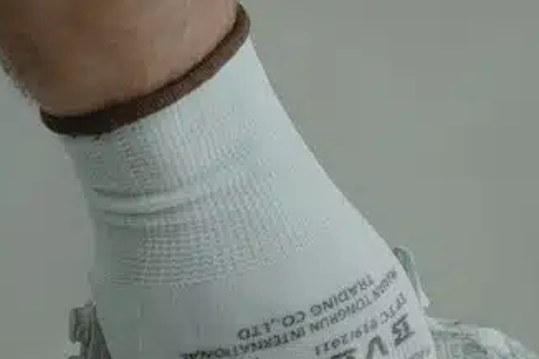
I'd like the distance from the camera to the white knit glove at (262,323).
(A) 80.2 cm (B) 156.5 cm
A
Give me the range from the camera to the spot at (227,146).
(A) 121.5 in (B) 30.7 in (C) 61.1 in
B
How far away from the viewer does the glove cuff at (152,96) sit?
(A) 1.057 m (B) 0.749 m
B
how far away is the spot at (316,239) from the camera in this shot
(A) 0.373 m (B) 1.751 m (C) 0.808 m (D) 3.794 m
C
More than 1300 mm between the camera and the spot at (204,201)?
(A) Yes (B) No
B
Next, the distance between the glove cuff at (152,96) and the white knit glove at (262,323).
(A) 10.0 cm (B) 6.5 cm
A
